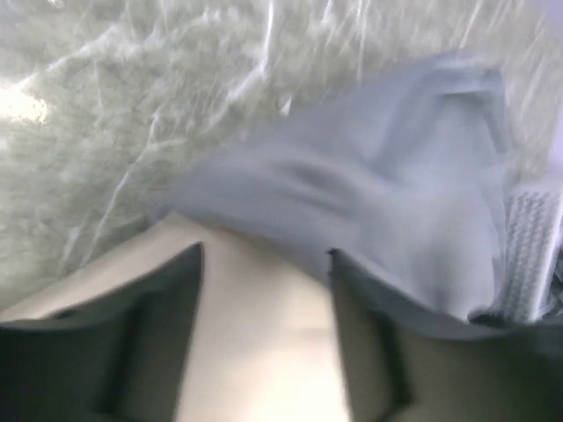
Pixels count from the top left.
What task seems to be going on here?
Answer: The gripper seems to be handling or moving a grey cloth on a marbled surface.
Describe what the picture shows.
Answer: A blurry close-up shows two dark gripper fingers in front of a beige surface and a grey cloth-like item, with a grey-green marbled surface with white veins behind them.
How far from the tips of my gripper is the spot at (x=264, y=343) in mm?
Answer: About 106mm straight-line.
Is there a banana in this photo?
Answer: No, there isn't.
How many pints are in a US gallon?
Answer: 8 pints
